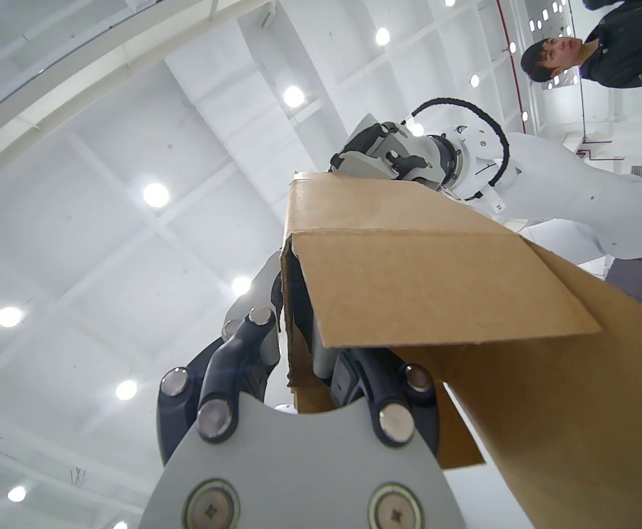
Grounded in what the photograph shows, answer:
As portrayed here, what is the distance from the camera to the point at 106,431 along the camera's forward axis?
4.281 meters

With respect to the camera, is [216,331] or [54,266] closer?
[54,266]

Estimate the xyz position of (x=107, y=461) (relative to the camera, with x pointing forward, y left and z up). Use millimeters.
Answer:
(4478, 4107, -4103)

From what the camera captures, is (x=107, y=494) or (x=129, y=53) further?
(x=107, y=494)

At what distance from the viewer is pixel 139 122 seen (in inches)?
121.90

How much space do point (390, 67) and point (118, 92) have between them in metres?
4.595

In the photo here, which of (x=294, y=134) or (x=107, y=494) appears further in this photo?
(x=107, y=494)

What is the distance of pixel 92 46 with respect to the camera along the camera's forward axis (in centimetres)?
216.1

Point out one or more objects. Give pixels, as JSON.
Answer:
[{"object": "carton", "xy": [426, 281]}]

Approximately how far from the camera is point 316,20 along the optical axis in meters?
3.668

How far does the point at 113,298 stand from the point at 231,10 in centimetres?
436.3

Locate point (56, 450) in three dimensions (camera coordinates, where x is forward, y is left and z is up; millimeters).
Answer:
(3877, 4594, -3493)

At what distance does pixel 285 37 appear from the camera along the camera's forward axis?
143.74 inches

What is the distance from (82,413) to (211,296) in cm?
303.8

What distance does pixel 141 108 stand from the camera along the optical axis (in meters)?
3.057

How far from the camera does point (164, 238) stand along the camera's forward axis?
3.627m

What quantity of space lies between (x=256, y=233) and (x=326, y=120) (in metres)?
2.328

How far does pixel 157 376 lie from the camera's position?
4.403m
